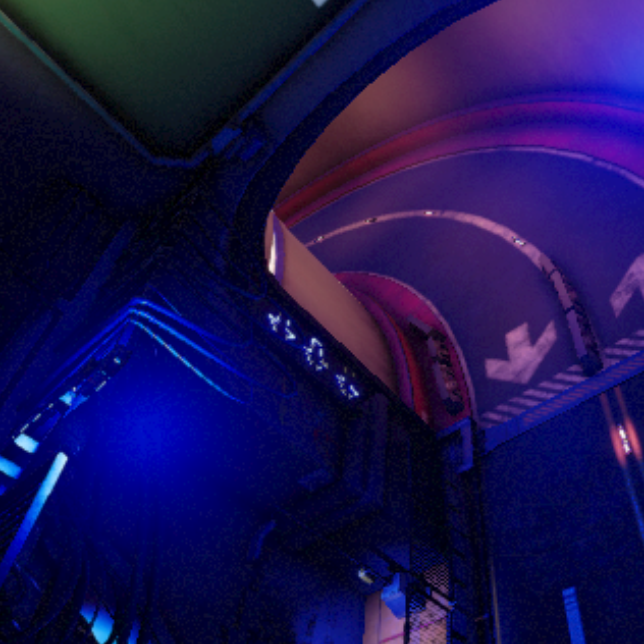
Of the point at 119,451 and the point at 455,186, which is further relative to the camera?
the point at 455,186

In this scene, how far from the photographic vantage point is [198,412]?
16855mm

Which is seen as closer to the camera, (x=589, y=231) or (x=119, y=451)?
(x=119, y=451)

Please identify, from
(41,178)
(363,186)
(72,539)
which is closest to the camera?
(72,539)

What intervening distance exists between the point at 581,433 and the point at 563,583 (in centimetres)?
499

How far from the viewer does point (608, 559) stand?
1509cm

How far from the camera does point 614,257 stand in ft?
77.2

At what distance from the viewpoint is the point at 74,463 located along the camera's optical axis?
11.0 m

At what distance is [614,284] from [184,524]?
53.8 ft

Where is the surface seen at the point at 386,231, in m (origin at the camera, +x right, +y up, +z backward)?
(4.22, 5.22, -41.73)

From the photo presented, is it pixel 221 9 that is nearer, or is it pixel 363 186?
pixel 221 9

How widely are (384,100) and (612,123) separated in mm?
19791

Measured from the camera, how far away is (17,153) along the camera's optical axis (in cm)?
1354

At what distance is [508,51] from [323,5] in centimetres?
2715

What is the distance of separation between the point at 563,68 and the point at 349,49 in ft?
78.0

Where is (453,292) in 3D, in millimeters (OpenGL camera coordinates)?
(6230, 1184, -30461)

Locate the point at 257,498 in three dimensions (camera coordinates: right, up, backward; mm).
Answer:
(-1794, -5171, -18608)

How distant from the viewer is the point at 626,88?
27.8m

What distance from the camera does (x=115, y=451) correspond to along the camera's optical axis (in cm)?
1669

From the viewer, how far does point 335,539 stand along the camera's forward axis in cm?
1869

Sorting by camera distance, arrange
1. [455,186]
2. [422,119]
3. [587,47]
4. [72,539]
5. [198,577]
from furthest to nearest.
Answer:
[422,119] → [455,186] → [587,47] → [198,577] → [72,539]

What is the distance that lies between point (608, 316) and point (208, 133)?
599 inches

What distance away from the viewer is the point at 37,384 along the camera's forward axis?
9971mm
